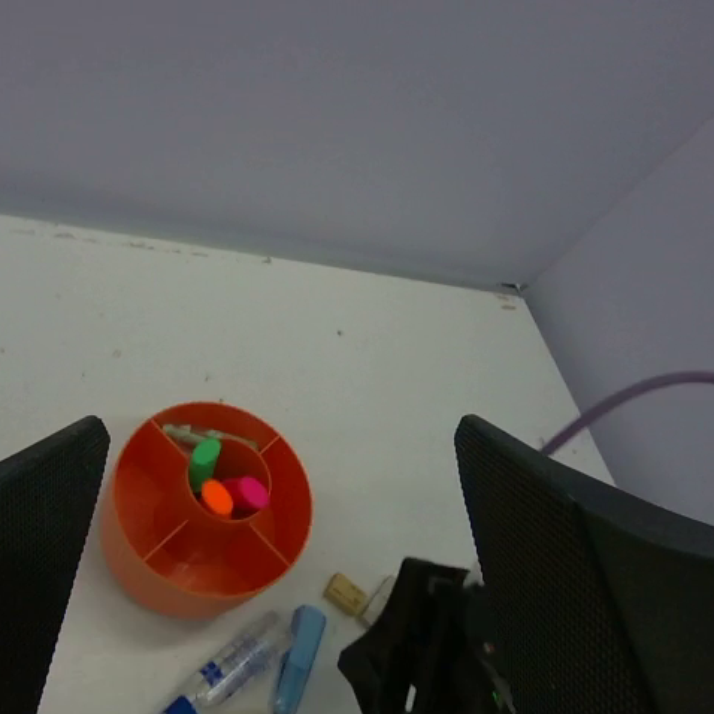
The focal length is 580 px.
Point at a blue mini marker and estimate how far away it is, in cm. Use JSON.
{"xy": [308, 620], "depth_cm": 47.6}
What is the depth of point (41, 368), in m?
0.515
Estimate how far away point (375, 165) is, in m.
0.680
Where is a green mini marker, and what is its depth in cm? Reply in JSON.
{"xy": [205, 454], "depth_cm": 38.5}
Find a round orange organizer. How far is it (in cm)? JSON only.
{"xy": [185, 560], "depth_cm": 43.6}
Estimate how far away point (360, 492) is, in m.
0.585
